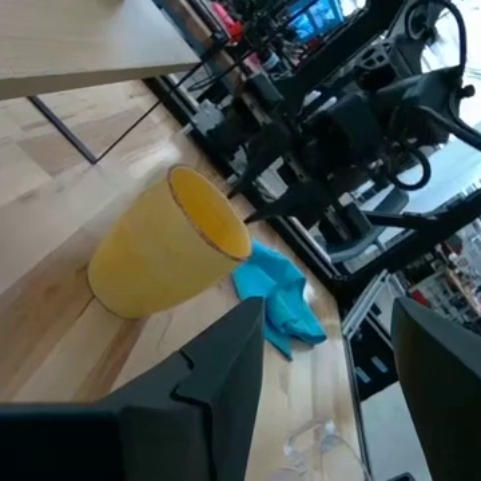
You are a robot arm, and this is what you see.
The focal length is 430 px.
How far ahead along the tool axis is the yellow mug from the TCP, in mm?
177 mm
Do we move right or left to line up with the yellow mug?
Left
